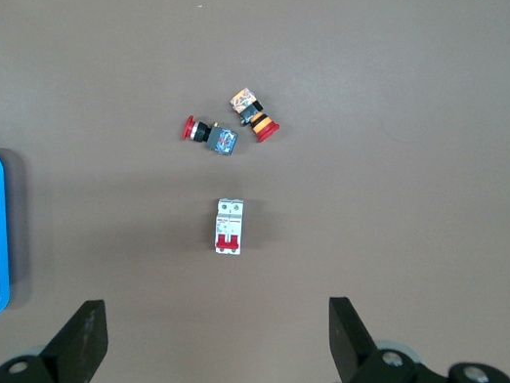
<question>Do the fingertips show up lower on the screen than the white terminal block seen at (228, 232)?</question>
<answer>yes</answer>
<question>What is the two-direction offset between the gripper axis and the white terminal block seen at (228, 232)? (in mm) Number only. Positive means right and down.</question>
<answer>-6, 72</answer>
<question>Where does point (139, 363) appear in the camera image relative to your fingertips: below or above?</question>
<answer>below</answer>
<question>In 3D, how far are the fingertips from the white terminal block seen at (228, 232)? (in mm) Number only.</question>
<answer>366</answer>
